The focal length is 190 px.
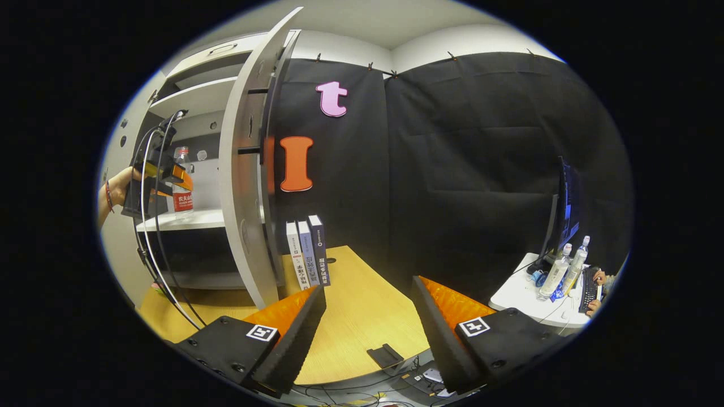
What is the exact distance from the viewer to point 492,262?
26.92 inches

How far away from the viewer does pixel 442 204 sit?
89.4cm

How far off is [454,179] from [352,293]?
754 mm

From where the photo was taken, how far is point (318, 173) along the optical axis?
940 mm

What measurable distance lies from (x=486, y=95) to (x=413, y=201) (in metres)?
0.808

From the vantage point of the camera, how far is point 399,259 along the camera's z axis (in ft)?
3.805

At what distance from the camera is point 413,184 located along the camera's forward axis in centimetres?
102.7

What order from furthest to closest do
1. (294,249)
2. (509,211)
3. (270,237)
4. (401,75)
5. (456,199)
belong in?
(401,75)
(456,199)
(509,211)
(294,249)
(270,237)

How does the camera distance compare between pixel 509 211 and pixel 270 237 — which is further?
pixel 509 211

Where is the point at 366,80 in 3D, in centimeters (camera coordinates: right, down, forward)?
(1.9, -101.6, 96.9)

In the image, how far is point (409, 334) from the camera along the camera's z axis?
1.224ft

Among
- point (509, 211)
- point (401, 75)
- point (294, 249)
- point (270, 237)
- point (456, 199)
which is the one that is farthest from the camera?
point (401, 75)

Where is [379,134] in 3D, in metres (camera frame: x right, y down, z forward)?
(0.101, -0.535, 1.064)

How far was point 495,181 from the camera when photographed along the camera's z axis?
0.651 meters

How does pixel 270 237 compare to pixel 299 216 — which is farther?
pixel 299 216

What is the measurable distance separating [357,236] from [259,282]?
35.74 inches

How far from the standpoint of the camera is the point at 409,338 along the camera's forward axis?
14.17 inches

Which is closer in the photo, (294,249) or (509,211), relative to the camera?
(294,249)

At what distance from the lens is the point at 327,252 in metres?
0.958

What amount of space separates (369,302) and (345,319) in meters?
0.119

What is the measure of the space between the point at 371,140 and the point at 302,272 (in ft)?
2.990

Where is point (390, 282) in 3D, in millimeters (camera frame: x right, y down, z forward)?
(203, 632, 1241)

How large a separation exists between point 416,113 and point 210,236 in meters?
1.313
